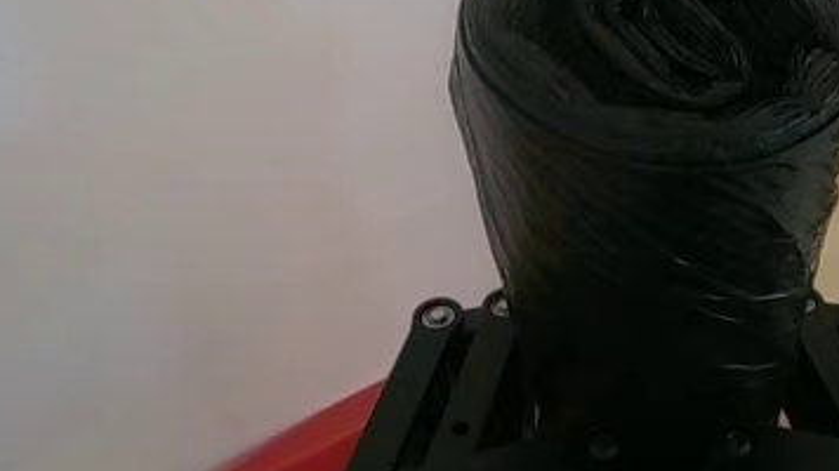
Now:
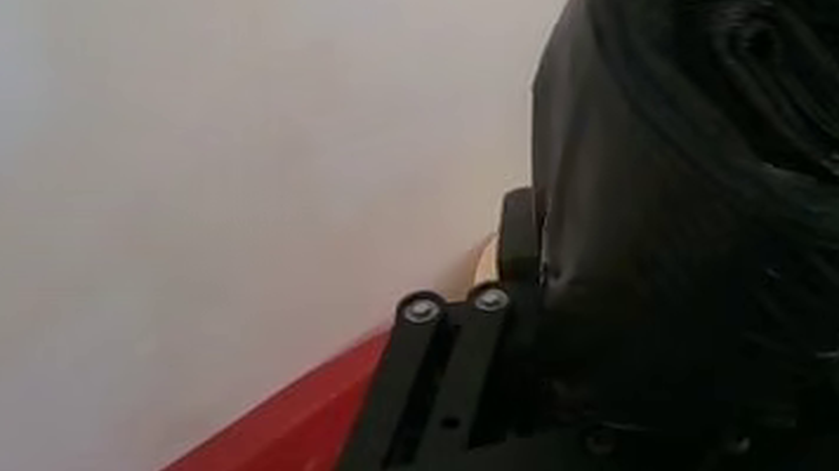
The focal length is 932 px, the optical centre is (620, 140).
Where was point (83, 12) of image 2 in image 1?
[417, 2]
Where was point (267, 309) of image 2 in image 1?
[491, 261]
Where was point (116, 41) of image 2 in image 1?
[433, 26]
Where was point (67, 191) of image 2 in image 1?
[380, 139]
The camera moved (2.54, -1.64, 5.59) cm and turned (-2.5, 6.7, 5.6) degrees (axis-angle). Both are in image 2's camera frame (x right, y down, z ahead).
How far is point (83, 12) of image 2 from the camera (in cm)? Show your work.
In image 1: (417, 2)
Lens distortion: small
With the camera's turn undone = (417, 2) rotated by (2.5, -6.7, -5.6) degrees = (282, -18)
Shift in x = 282 − 83 = 199 px
Pixels from centre = 282 − 620 = -338 px
Depth = (focal length × move right − pixels from centre × move ahead) ÷ shift = (932 × 2.54 − (-338) × 5.59) ÷ 199 = (2367.28 − (-1889.42)) ÷ 199 = 4256.7 ÷ 199 = 21.4 cm
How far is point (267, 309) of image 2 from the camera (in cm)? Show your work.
In image 1: (491, 261)
Lens distortion: small
With the camera's turn undone = (491, 261) rotated by (2.5, -6.7, -5.6) degrees = (389, 240)
Shift in x = 389 − 267 = 122 px
Pixels from centre = 389 − 620 = -231 px
Depth = (focal length × move right − pixels from centre × move ahead) ÷ shift = (932 × 2.54 − (-231) × 5.59) ÷ 122 = (2367.28 − (-1291.29)) ÷ 122 = 3658.57 ÷ 122 = 30.0 cm
